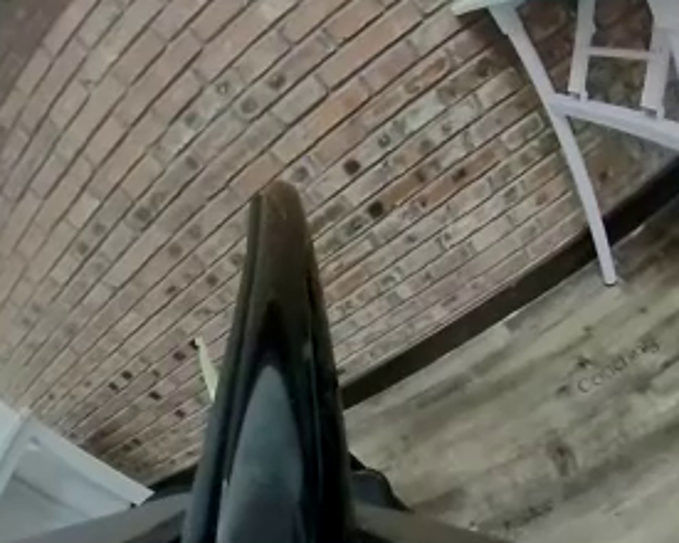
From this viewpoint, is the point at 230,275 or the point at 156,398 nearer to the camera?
the point at 230,275

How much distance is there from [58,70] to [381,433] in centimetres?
119.3

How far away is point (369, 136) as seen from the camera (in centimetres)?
77.1

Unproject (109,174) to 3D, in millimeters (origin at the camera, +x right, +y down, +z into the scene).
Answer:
(-501, -231, 718)

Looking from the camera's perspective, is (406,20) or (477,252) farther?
(477,252)

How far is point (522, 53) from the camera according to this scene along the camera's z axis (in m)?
0.616

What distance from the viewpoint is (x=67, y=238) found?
76.6 centimetres

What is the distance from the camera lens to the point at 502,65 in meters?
0.731

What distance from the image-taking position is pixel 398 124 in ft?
2.512

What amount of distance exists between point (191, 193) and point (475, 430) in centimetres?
85.3

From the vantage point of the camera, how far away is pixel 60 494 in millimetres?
1012

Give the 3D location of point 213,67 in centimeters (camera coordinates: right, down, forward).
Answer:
(-23.1, -40.8, 66.1)

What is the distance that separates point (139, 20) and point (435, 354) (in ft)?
3.549

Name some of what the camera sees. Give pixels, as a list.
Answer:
- thin black blade [258,415]

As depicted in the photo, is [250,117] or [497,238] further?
[497,238]

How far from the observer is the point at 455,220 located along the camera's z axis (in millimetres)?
883

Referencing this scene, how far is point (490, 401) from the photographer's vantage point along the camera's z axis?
869 mm

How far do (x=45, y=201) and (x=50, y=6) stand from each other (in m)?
0.444
